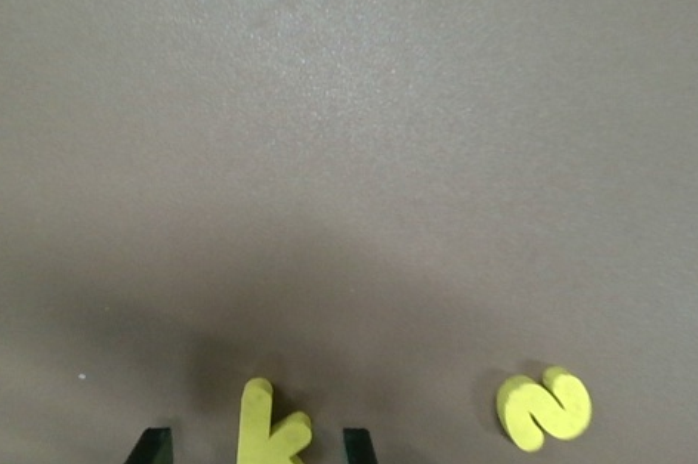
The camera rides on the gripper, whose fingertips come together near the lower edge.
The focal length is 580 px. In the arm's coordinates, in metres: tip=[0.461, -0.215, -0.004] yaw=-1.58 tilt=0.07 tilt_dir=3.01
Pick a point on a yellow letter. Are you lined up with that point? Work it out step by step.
Yellow letter: at (268, 449)
Where the gripper would land: (255, 459)
Error right in the picture ≈ 0.004 m
Error up in the picture ≈ 0.003 m
Picture right, in the arm's axes = (cos(yaw), sin(yaw)) = (cos(-1.58), sin(-1.58)) = (-0.009, -1.000)
Picture up, in the arm's axes = (-sin(yaw), cos(yaw)) = (1.000, -0.009)
Move = error right × picture right + error up × picture up = 0.004 × (-0.009, -1.000) + 0.003 × (1.000, -0.009) = (0.003, -0.004) m
Goal = tip + move = (0.461, -0.215) + (0.003, -0.004) = (0.464, -0.219) m
Distance to move = √(0.003² + (-0.004)²) = 0.005 m
Lined up (within 0.02 m)? 0.005 < 0.02, so yes
